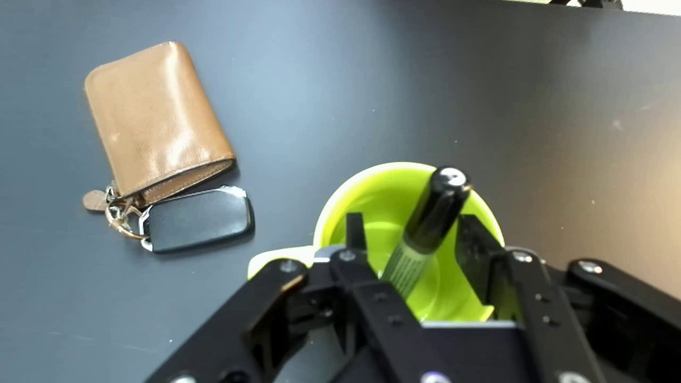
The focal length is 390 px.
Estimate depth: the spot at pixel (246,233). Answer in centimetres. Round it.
26 centimetres.
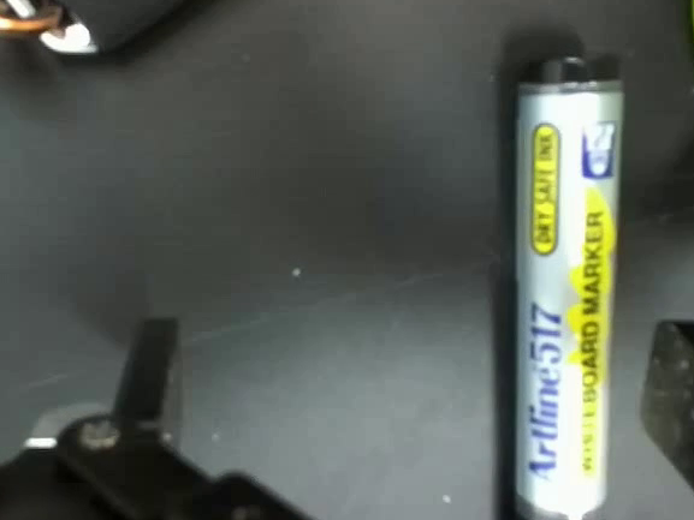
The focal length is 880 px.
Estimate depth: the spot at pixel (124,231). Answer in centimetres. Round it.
17 centimetres.
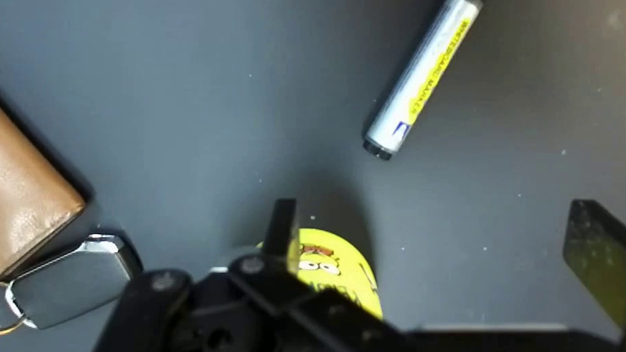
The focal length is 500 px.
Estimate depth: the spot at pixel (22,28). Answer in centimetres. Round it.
27 centimetres.
